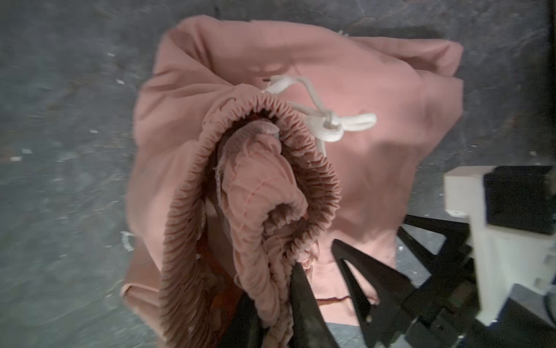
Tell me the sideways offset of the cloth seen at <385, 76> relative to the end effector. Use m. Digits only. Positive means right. 0.112
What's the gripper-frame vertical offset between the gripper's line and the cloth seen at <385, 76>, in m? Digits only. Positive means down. -0.075
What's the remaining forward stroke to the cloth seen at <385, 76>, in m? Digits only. 0.152
